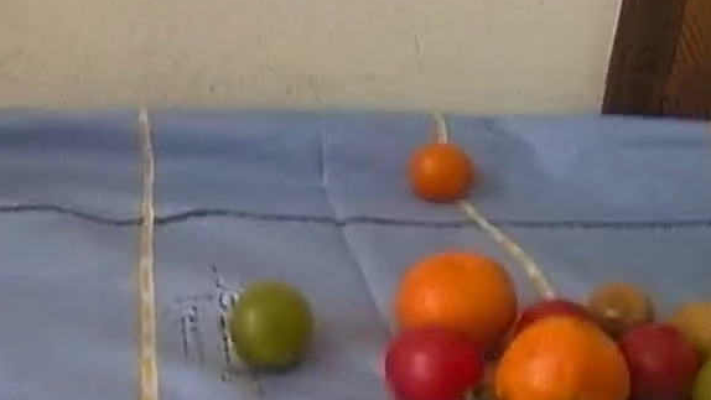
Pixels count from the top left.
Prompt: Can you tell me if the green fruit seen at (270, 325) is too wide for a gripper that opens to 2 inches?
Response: No.

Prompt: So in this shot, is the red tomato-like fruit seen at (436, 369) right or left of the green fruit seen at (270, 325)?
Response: Right.

